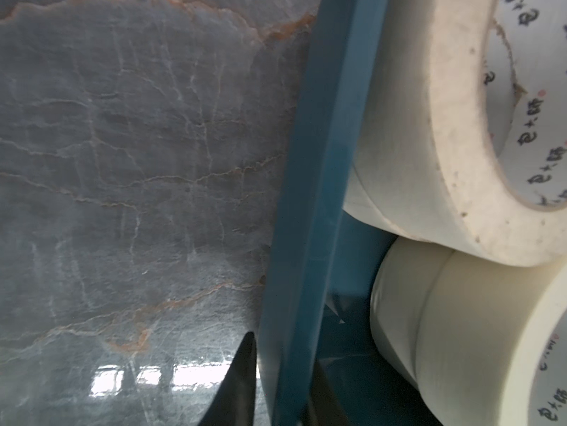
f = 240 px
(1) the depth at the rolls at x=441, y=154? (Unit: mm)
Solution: Roughly 65 mm from the viewpoint.
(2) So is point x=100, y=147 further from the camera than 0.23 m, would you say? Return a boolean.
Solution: false
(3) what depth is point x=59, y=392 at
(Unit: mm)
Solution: Around 105 mm.
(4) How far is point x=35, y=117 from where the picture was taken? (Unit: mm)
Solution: It's 90 mm away.
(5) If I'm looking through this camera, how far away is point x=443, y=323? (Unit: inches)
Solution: 4.2 in.
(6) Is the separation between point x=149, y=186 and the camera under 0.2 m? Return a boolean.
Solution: true
